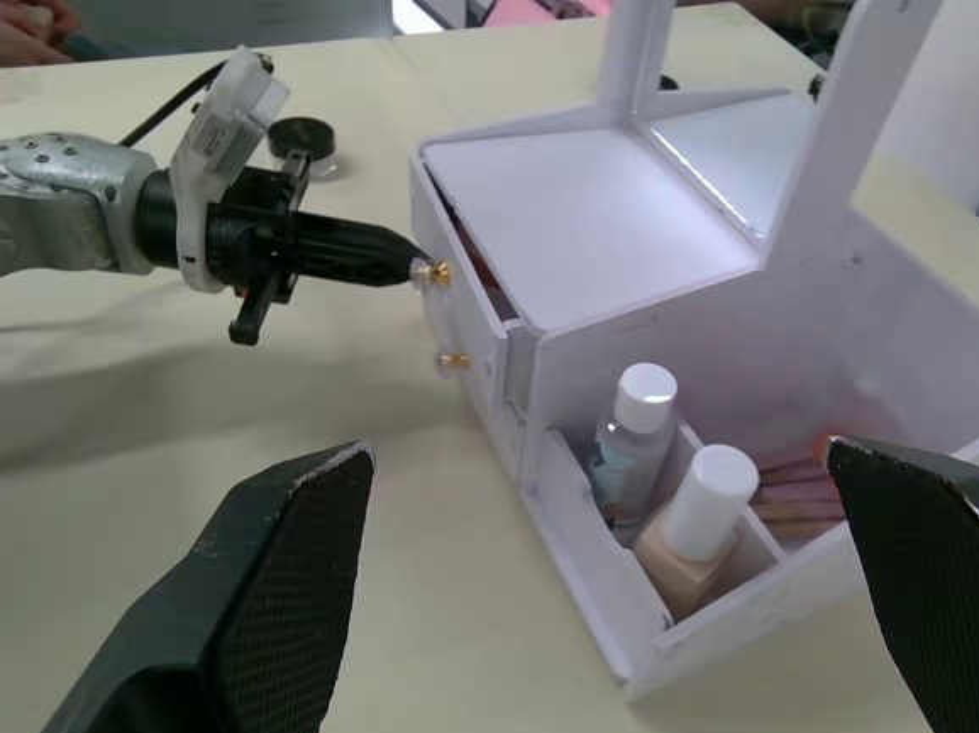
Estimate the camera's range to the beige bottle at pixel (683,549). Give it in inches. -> 10.1 inches
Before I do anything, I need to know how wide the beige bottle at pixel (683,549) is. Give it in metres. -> 0.030 metres
